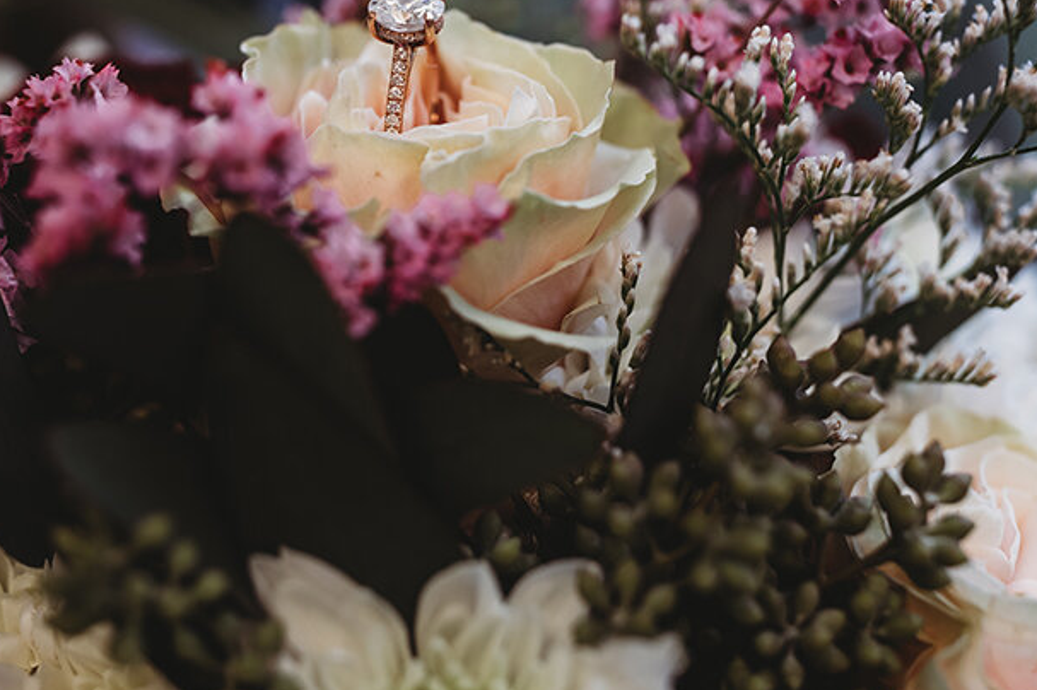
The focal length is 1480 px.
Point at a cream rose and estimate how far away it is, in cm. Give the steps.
Location: (497, 144)
Edge pixels: (265, 35), (634, 246)
Size in pixels = sqrt((634 - 265)^2 + (246 - 35)^2) = 425 px
Actual size ≈ 5.6 cm
Depth = focal length * actual size / size in pixels = 1480 * 5.6 / 425 = 19.5 cm
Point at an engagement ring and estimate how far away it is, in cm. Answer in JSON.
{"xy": [407, 40], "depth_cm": 19.6}
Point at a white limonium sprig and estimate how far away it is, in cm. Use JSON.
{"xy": [945, 46], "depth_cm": 19.2}
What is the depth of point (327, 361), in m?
0.169
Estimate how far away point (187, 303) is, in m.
0.174
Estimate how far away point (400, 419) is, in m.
0.178
